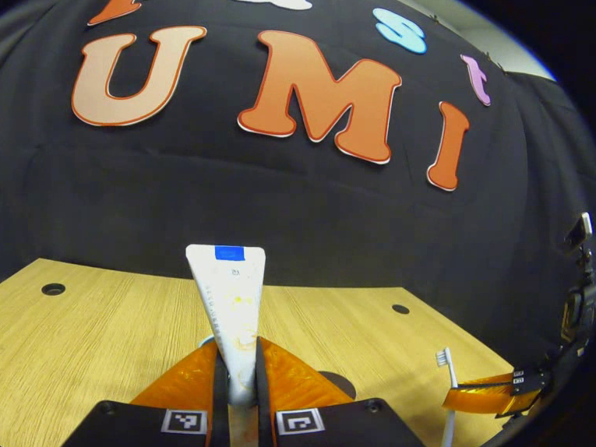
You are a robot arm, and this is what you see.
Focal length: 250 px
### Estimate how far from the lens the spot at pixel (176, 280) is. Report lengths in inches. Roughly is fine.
Approx. 21 inches.

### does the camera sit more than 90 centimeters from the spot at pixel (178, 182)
No.

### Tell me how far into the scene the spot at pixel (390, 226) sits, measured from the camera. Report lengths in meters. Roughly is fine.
Approx. 0.68 meters.

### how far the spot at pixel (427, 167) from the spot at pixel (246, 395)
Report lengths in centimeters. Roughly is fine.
Approx. 74 centimeters.

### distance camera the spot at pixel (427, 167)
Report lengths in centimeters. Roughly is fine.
Approx. 65 centimeters.

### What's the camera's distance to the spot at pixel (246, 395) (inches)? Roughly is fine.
Approx. 4 inches.

